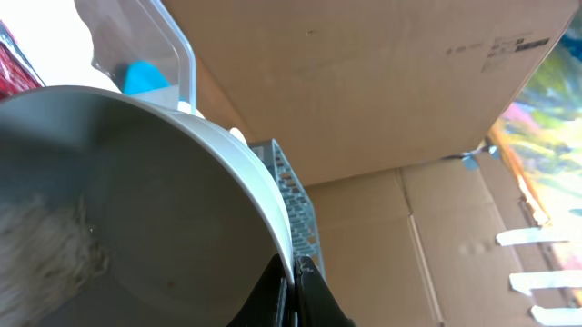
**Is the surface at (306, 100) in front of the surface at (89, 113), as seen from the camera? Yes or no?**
No

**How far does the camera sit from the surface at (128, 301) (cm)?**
Approximately 13.6 centimetres

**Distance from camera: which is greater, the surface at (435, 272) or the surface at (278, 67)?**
The surface at (435, 272)

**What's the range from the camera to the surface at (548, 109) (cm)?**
Approximately 117.4 centimetres

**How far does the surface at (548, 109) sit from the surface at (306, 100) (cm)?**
Approximately 108.0 centimetres

